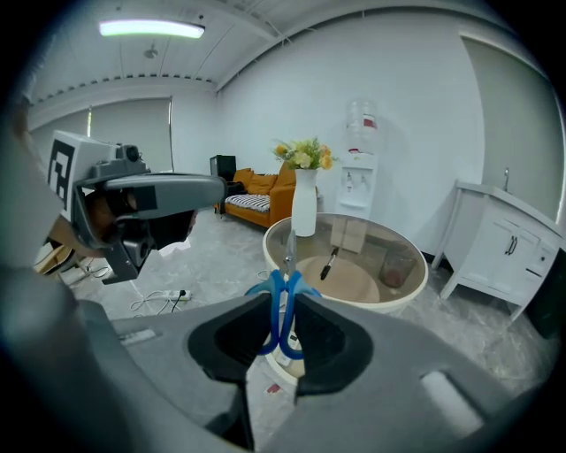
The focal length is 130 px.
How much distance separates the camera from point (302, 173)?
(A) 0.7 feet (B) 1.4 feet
(B)
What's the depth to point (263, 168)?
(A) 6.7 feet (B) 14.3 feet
(A)
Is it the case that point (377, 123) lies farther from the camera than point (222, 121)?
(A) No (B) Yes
(A)
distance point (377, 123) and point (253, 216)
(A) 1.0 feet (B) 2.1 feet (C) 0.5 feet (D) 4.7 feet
(D)
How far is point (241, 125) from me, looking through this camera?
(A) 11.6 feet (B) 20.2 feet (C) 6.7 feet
(C)
